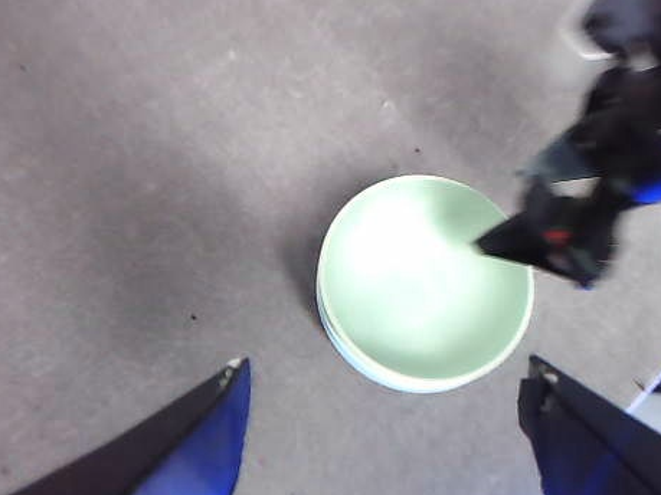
How far off is the spot at (317, 203) from whoever took this picture?
509 millimetres

How far off is the spot at (501, 133) from whoever took this picture?
541 millimetres

How far off is the spot at (362, 16) from whoever took this picture?
576 millimetres

How far off is the spot at (203, 356) from whoever took this picture?
462 millimetres

How far off is the spot at (390, 194) from whoever took this picture?
447 millimetres

